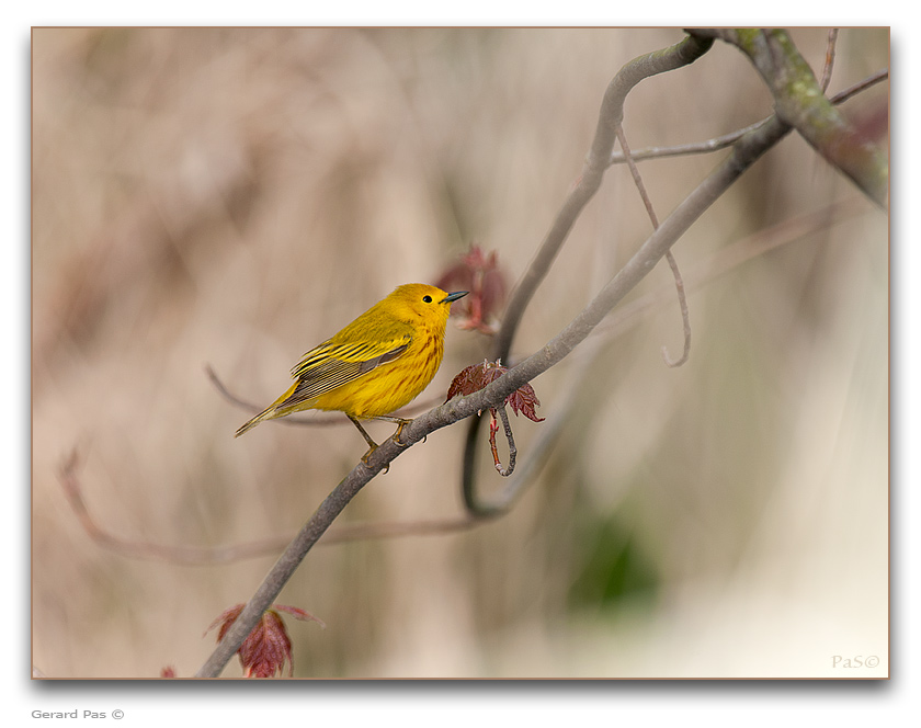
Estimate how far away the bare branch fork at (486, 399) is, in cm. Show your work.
Endpoints: (759, 28), (213, 677)
Real size ~ 34.7 cm
Size in pixels = sqrt((759 - 213)**2 + (677 - 28)**2) = 848 px
Focal length ~ 10060 px
Distance = focal length * real size / size in pixels = 10060 * 34.7 / 848 = 411.7 cm
